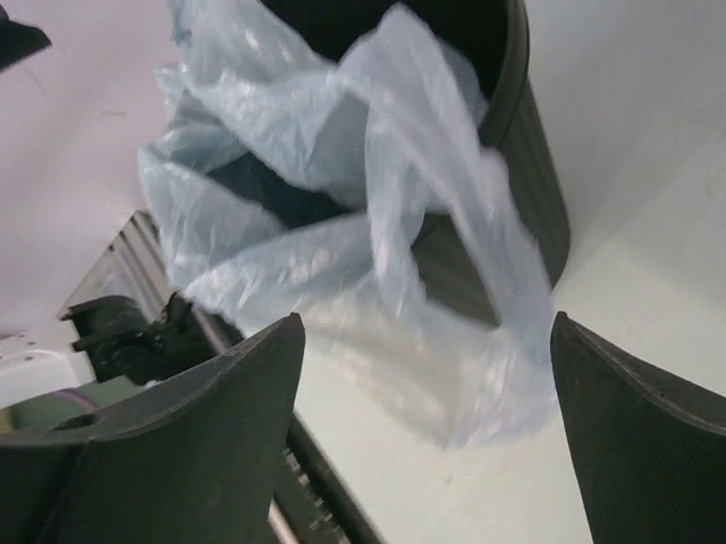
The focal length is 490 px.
### Along the gripper's forward direction, how far do the fingertips have left to the trash bag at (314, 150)?
5.4 inches forward.

### Looking at the gripper, is the trash bag off to its left or its right?
Easy: left.

